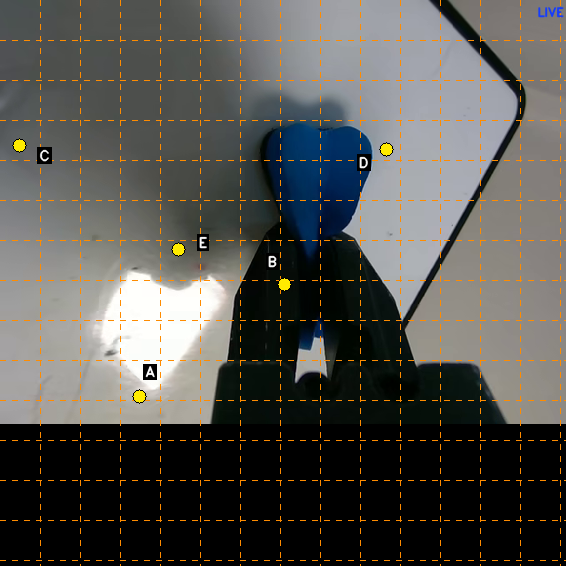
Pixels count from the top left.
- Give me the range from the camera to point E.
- It's about 4.6in away.
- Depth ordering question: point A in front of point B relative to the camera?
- nope
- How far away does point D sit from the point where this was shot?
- Close to 5.7in.
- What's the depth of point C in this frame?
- The depth is 3.3in.
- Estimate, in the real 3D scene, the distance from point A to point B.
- Around 3.4in.
